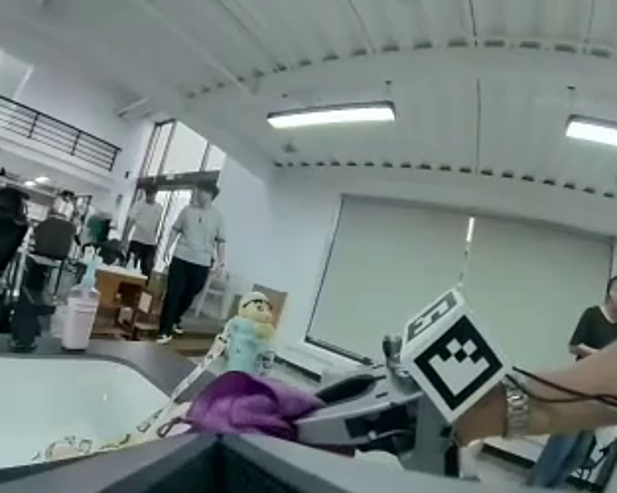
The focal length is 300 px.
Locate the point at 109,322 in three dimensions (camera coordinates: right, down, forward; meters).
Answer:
(-2.020, 0.765, 2.534)

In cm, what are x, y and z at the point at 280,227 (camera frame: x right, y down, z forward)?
(-40.9, -28.9, 461.1)

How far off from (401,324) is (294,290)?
1495 mm

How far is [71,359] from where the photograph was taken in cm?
42.3

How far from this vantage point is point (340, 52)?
2.288m

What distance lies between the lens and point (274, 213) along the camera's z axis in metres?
4.707

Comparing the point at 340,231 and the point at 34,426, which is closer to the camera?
the point at 34,426

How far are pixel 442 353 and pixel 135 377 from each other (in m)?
0.551

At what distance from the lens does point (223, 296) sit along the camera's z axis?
4567 millimetres

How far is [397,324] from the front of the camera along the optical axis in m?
3.782

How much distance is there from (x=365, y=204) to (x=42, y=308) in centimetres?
423.4

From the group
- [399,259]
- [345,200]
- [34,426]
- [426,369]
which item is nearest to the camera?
[426,369]

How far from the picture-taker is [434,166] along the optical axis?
12.369 ft

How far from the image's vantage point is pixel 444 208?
3.883 meters

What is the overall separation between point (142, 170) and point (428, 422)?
617.5cm

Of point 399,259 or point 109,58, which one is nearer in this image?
point 109,58

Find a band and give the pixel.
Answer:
(515,409)

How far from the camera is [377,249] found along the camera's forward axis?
4.120m
